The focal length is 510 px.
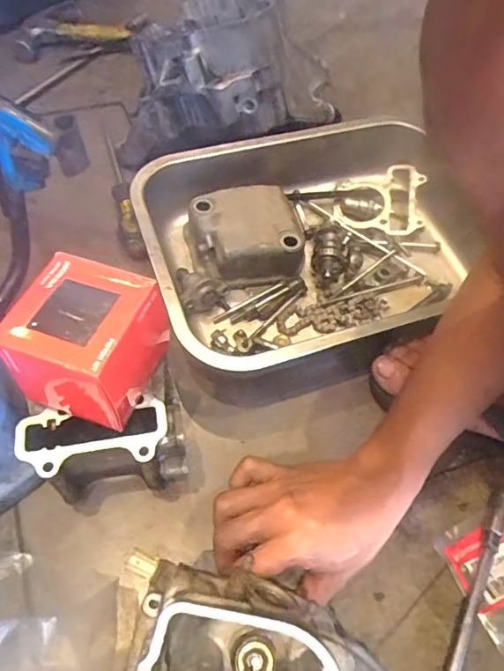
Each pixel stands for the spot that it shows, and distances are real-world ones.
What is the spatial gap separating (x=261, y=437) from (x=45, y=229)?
0.345 m

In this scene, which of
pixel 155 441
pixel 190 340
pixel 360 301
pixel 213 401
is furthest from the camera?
pixel 360 301

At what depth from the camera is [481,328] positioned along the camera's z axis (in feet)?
1.174

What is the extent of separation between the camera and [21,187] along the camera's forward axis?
0.442 m

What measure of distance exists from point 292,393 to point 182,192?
0.818ft

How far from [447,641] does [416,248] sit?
15.11 inches

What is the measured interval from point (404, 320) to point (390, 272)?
12.2 centimetres

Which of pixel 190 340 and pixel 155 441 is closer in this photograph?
pixel 155 441

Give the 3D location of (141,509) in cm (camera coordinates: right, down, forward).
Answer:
(-8.8, 13.8, 40.6)

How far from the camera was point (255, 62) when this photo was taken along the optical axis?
53.0 centimetres

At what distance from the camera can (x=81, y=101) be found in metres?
0.735

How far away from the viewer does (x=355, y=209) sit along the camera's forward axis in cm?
59.1

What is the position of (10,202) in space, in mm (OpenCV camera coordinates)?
(-215, -118, 455)

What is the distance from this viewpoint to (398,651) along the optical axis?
0.361 meters

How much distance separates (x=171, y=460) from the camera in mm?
383

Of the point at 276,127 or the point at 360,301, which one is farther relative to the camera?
the point at 276,127

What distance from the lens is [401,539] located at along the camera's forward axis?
15.77 inches

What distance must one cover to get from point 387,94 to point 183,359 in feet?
1.745

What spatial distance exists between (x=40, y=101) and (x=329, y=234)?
1.570 feet

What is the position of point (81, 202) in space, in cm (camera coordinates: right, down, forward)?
(-20.4, -15.8, 61.1)

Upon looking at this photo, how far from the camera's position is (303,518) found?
34.0 cm

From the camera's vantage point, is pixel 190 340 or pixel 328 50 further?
pixel 328 50

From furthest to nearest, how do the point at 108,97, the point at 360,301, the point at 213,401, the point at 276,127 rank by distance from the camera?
1. the point at 108,97
2. the point at 276,127
3. the point at 360,301
4. the point at 213,401
